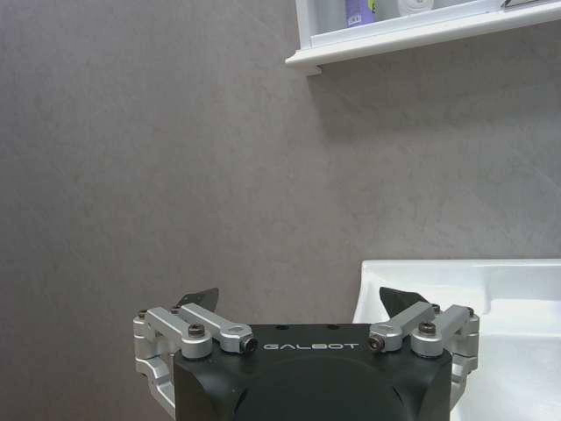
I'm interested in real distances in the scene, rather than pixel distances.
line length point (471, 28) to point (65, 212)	98 centimeters.
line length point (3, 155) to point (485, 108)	115 centimeters.
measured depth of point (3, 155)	92 centimeters.
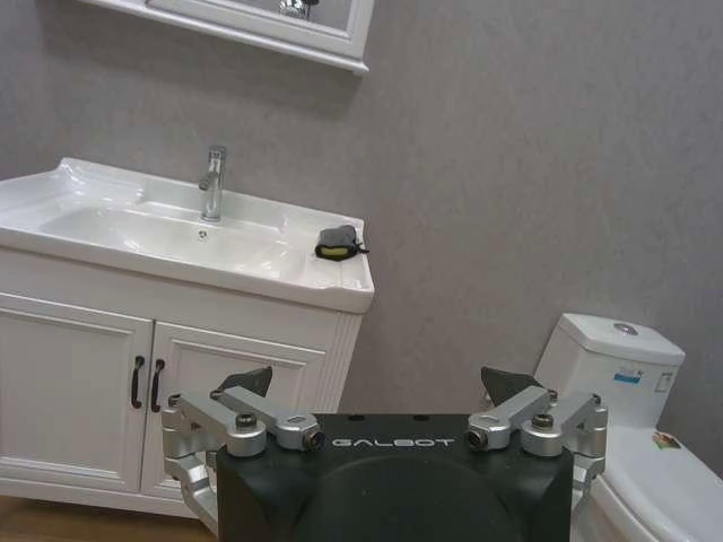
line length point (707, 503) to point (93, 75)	181 centimeters.
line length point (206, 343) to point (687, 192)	136 centimeters.
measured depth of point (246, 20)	95 centimeters.
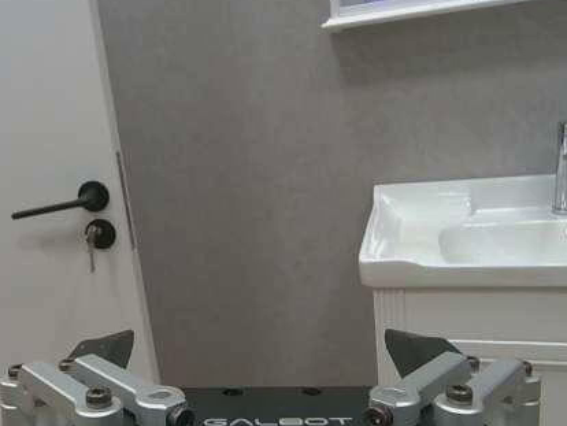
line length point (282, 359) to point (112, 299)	72 centimeters.
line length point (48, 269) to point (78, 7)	43 centimeters.
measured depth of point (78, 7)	79 centimeters.
